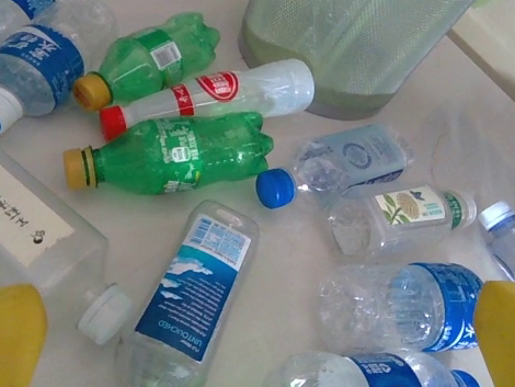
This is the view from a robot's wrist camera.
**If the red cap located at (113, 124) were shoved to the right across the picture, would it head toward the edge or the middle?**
The middle

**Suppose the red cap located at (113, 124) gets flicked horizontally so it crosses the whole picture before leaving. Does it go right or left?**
Right

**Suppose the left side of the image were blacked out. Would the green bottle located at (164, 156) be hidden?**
Yes

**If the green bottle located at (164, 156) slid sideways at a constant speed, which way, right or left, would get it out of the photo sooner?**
Left

